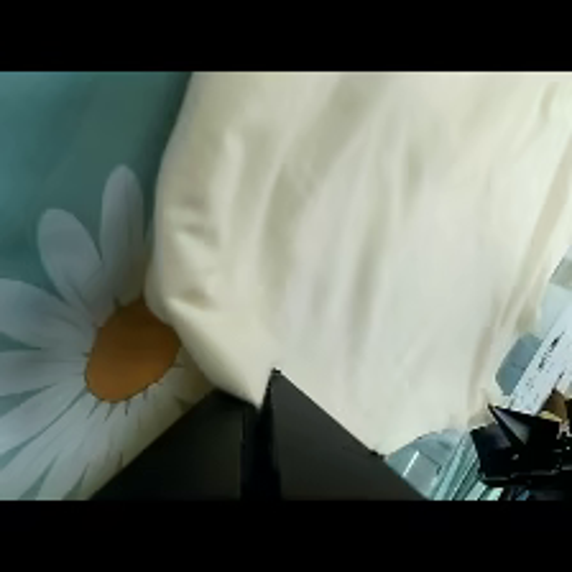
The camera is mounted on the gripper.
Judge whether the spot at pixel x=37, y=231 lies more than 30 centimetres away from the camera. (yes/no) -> No.
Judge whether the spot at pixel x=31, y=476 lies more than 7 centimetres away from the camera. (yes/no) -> Yes.
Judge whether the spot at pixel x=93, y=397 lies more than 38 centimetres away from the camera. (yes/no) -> No.
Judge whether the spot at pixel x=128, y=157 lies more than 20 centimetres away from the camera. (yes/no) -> No.
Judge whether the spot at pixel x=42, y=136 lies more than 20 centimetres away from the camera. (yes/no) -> No.
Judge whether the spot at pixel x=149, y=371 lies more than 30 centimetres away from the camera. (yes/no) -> No.
